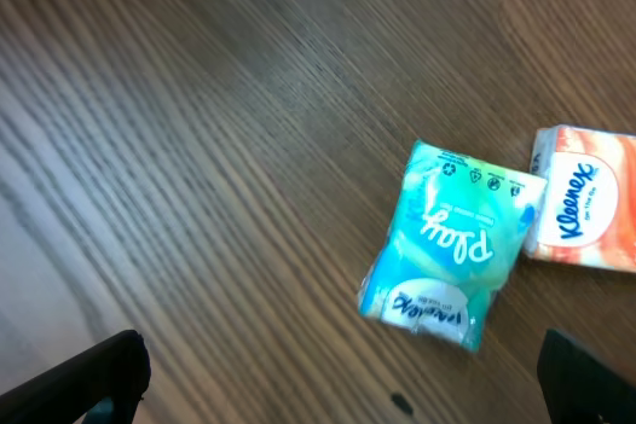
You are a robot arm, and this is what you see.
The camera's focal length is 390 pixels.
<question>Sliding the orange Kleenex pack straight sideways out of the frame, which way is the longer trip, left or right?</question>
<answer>Left</answer>
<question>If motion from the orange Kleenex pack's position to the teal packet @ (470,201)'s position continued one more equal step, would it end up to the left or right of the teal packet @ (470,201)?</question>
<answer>Left</answer>
